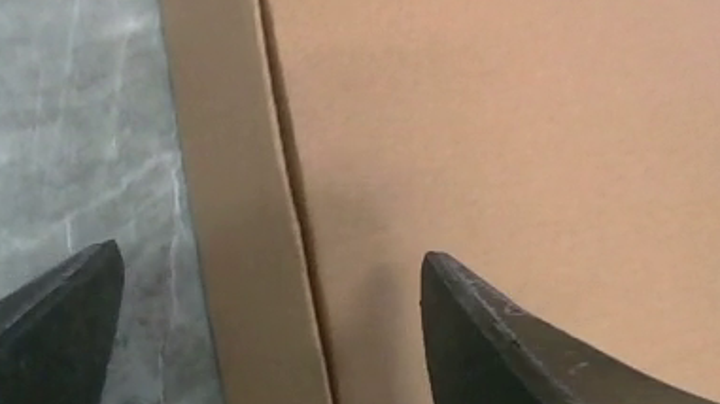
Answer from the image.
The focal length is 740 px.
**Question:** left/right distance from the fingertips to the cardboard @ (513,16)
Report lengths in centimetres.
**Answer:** 6.4 centimetres to the right, approximately.

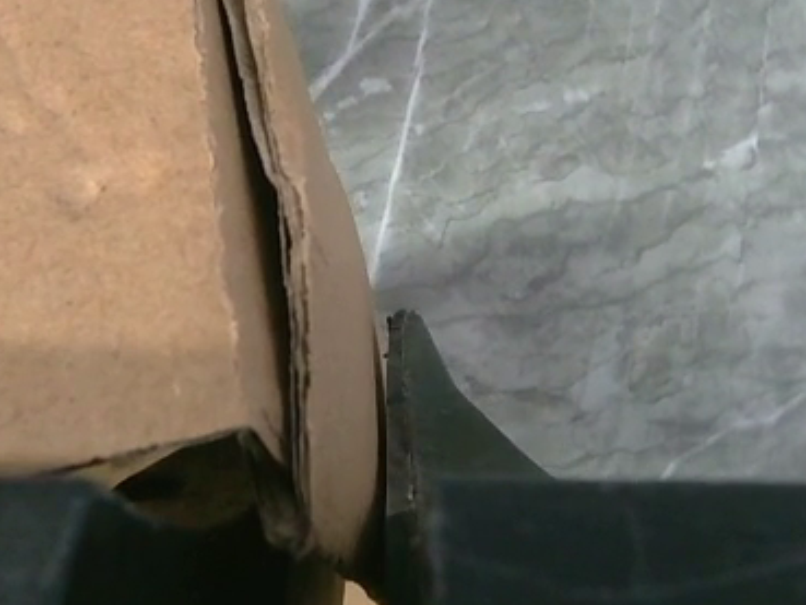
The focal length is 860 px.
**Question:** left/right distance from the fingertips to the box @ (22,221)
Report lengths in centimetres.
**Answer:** 2.9 centimetres to the left, approximately.

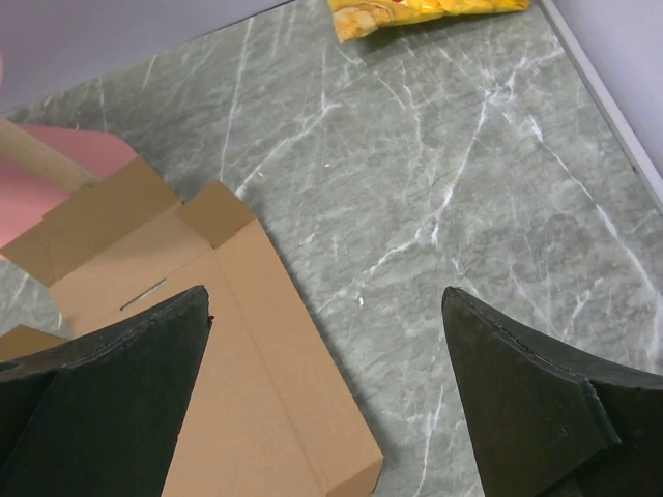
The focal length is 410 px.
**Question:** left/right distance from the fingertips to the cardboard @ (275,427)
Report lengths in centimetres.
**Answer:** 5.0 centimetres to the left, approximately.

